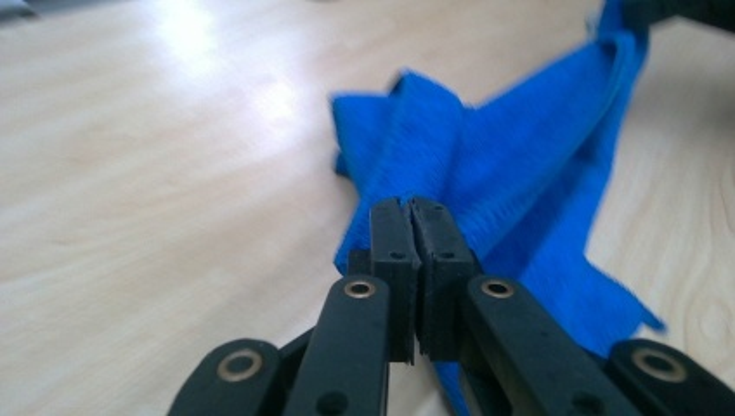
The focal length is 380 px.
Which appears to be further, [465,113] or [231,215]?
[465,113]

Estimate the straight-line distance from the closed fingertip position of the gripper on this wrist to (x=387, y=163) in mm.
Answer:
49

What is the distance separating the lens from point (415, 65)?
0.951 ft

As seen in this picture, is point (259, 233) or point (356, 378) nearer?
point (356, 378)

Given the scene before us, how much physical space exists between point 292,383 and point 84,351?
0.398ft

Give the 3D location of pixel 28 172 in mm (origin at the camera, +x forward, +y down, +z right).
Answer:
(191, -18, -174)

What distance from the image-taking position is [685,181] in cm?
22.4

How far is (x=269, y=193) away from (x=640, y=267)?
7.32 inches

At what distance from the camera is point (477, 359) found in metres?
0.069

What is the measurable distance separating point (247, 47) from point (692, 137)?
12.82 inches

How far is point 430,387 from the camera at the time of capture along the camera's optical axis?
0.136 m

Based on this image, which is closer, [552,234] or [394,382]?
[394,382]

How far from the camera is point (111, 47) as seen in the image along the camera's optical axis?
27.6 centimetres

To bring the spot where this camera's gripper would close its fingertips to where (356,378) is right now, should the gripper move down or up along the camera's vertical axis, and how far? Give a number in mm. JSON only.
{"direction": "down", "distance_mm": 17}

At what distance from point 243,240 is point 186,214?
3.3 cm

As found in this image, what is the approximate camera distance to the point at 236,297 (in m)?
0.155

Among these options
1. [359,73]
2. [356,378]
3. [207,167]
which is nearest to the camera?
[356,378]

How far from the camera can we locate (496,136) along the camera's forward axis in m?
0.203

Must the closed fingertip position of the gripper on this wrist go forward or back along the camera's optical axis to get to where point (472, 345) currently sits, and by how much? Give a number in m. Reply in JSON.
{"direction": "back", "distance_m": 0.041}

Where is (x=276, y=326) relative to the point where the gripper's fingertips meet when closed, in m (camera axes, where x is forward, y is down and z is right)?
(0.035, 0.041, -0.046)

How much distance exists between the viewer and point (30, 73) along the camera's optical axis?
248 mm

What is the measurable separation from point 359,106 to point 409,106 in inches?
1.07

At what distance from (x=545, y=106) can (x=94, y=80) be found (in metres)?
0.287

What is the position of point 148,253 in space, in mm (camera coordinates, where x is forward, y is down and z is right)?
(165, 21, -97)

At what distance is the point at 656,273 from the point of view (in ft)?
0.584

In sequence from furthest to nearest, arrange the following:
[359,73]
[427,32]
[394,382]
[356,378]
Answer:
[427,32], [359,73], [394,382], [356,378]

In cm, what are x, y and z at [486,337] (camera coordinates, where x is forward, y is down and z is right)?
(6.3, 2.2, 2.0)
